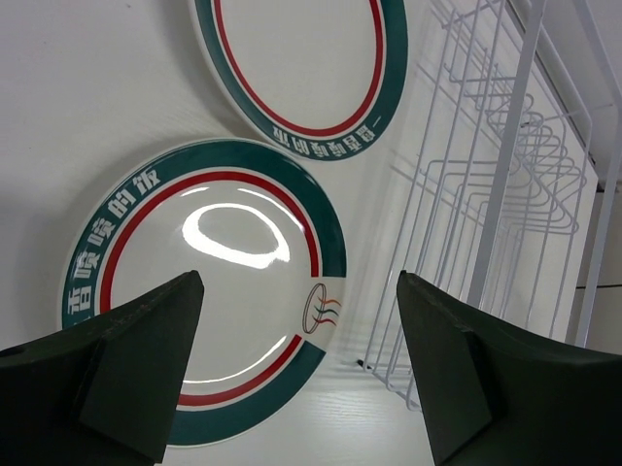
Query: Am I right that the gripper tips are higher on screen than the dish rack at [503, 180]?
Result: no
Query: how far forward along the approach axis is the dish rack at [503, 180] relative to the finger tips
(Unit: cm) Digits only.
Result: 12.7
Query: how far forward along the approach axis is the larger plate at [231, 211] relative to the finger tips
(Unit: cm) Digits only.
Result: 9.6
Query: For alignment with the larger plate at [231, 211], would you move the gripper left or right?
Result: left
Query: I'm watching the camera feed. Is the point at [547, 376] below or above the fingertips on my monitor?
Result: below
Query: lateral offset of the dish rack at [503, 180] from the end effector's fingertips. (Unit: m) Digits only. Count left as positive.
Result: -0.147
